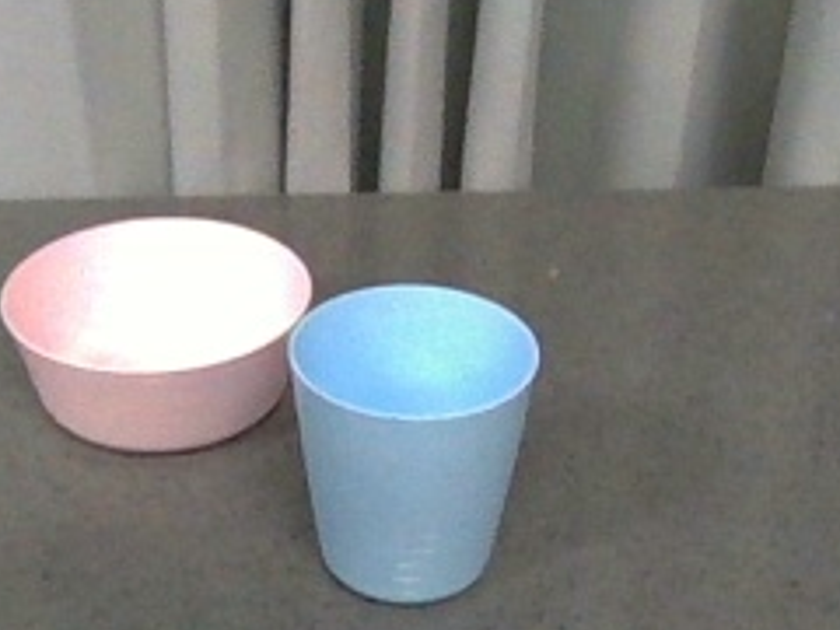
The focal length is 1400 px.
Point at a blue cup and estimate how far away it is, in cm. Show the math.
Location: (414, 372)
Edge pixels: (414, 285), (414, 600)
Size in pixels = 600 - 285 = 315 px
True size: about 10.4 cm
Distance = focal length * true size / size in pixels = 1400 * 10.4 / 315 = 46.2 cm
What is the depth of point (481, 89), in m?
0.69
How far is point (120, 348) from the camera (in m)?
0.59
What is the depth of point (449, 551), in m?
0.44
